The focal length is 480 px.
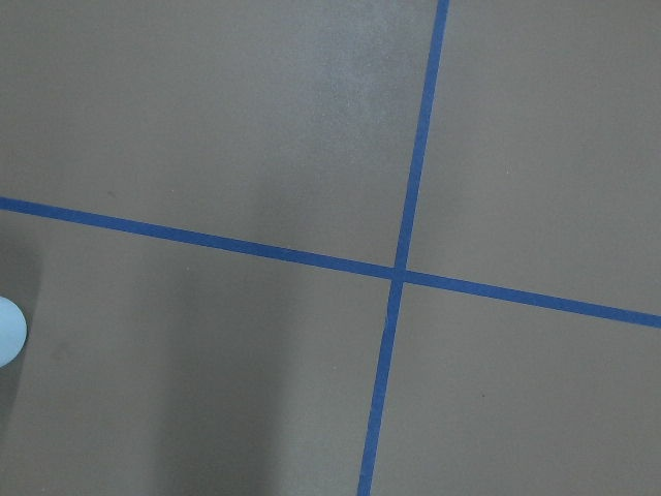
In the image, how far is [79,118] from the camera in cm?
40.2

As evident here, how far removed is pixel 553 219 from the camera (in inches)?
16.04

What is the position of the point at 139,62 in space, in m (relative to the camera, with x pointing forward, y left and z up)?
(0.410, 0.164, 0.158)

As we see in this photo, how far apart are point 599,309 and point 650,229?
0.084 m

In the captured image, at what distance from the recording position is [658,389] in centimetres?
39.4

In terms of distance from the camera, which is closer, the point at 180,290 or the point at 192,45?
the point at 180,290

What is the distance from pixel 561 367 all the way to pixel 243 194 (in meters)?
0.300

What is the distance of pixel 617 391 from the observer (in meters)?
0.392

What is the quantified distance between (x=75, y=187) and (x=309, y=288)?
0.693 ft

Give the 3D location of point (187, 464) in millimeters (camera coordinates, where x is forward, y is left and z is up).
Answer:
(373, 112, -171)

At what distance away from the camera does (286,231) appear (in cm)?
39.8

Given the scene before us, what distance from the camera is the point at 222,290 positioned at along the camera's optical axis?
390 millimetres

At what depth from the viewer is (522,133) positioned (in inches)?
16.35

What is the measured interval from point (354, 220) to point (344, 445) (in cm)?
18.2

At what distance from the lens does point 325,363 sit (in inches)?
15.21

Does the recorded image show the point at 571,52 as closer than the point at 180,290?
No

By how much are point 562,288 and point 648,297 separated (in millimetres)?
75

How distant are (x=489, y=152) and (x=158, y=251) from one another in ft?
0.958

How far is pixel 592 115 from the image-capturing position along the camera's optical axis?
42.0cm

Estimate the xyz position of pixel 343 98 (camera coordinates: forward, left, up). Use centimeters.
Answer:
(41.3, -1.1, 12.8)
